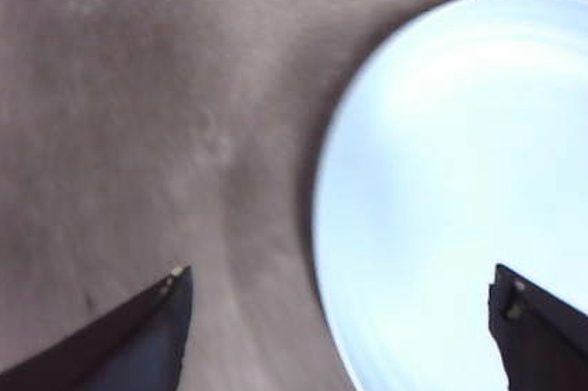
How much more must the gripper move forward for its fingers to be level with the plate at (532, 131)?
around 5.6 in

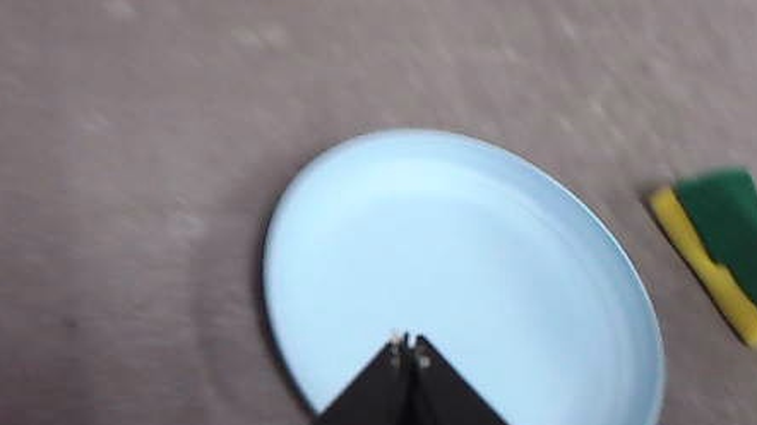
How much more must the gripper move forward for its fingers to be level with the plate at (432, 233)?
around 10.2 in

